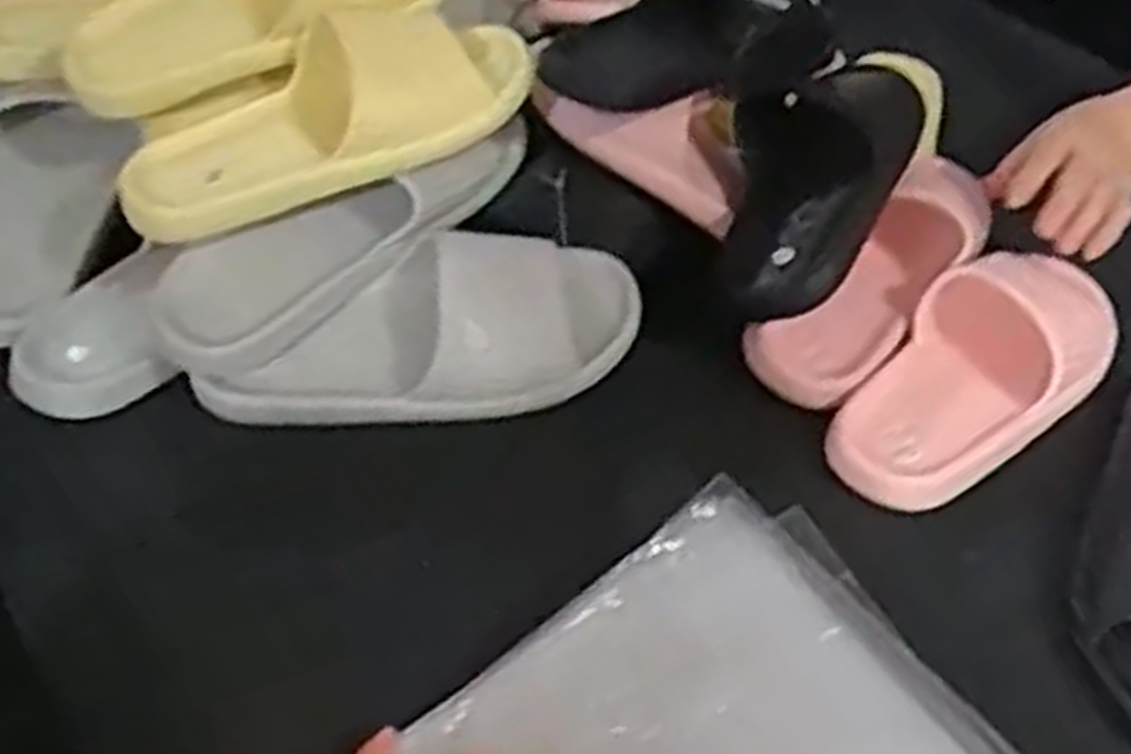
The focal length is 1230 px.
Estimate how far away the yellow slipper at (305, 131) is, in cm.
73.0
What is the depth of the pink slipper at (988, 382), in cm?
75.5
